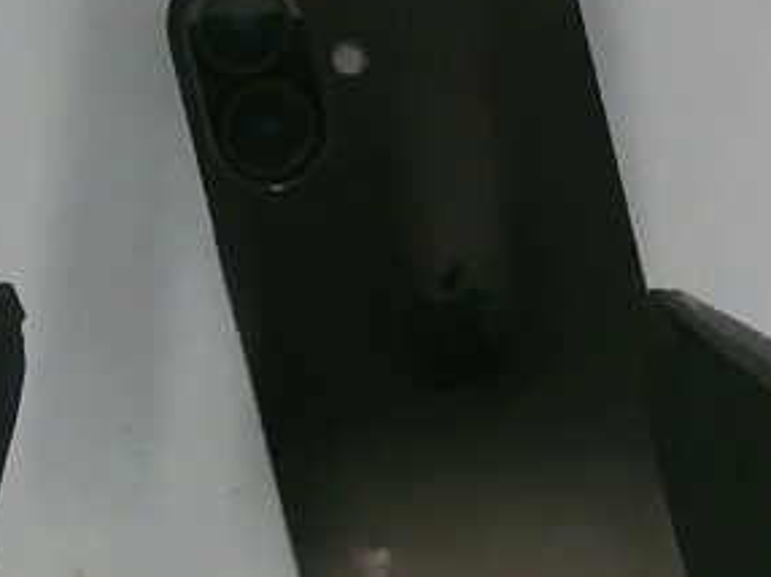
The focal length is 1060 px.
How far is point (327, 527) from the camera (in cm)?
18.7
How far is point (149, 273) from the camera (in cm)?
18.9
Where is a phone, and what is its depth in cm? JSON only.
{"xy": [389, 74], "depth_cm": 18.6}
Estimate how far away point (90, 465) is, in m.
0.189
